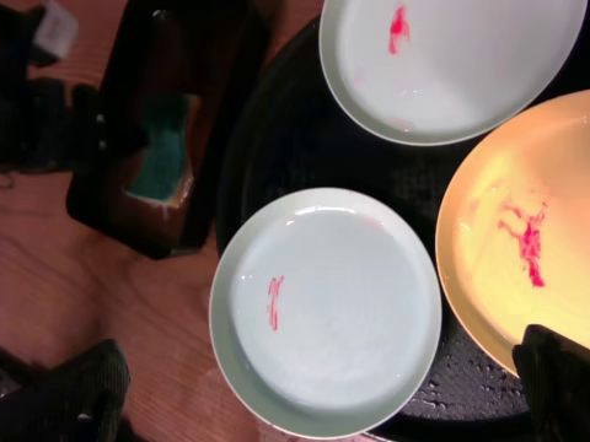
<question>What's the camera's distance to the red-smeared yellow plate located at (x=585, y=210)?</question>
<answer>That's 9.5 inches.</answer>
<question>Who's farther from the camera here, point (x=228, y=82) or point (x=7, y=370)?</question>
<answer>The farther one is point (x=7, y=370).</answer>
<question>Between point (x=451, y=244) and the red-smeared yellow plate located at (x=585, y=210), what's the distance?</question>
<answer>Roughly 3.3 inches in a straight line.</answer>
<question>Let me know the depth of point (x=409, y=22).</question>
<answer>Roughly 11.8 inches from the viewpoint.</answer>
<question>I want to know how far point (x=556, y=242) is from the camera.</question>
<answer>9.7 inches, roughly.</answer>
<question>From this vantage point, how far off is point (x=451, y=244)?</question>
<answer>It's roughly 10.6 inches from the lens.</answer>
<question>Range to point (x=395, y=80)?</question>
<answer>12.1 inches, roughly.</answer>
